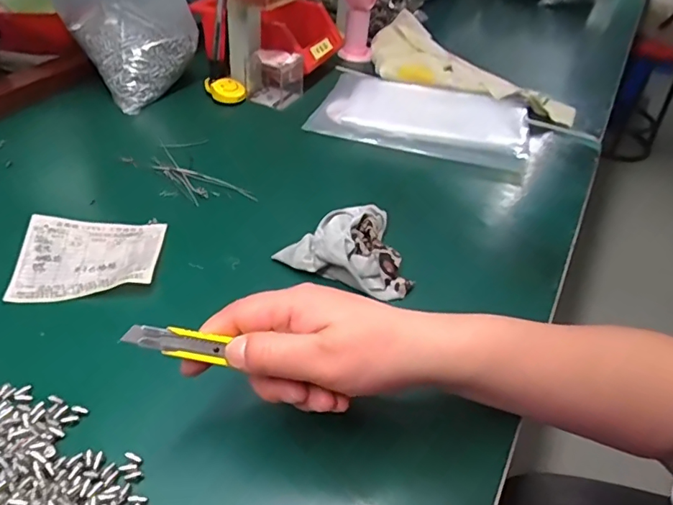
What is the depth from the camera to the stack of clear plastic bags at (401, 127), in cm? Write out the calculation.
Opposite edges: (326, 96), (528, 145)
True size across the view ≈ 26.2 cm
Size in the image = √((528 − 326)² + (145 − 96)²) = 208 px
Focal length ≈ 510 px
Depth = focal length × true size / size in the image = 510 × 26.2 / 208 = 64.2 cm
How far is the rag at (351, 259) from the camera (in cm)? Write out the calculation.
Opposite edges: (278, 251), (404, 298)
True size across the view ≈ 11.7 cm
Size in the image = √((404 − 278)² + (298 − 251)²) = 134 px
Depth = focal length × true size / size in the image = 510 × 11.7 / 134 = 44.5 cm
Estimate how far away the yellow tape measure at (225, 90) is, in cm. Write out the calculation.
Opposite edges: (205, 90), (246, 90)
True size across the view ≈ 5.3 cm
Size in the image = 246 − 205 = 41 px
Depth = focal length × true size / size in the image = 510 × 5.3 / 41 = 65.9 cm
